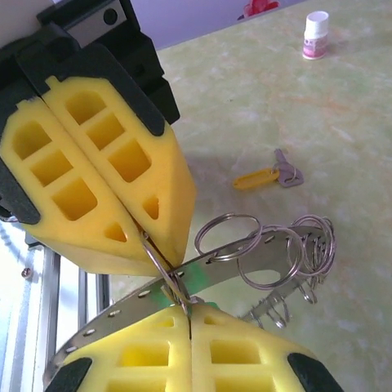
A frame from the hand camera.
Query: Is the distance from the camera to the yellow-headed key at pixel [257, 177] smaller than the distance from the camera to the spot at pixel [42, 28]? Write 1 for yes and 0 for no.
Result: 0
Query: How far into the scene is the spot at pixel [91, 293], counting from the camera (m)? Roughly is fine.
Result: I'd estimate 0.30 metres.
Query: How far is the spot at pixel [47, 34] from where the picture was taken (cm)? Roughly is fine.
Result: It's 10 centimetres away.
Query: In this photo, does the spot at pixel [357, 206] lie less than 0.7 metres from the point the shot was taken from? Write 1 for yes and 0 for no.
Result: 1
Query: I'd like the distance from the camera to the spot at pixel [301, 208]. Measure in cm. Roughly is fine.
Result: Around 30 centimetres.
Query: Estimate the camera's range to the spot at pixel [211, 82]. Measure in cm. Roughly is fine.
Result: Estimated at 45 centimetres.
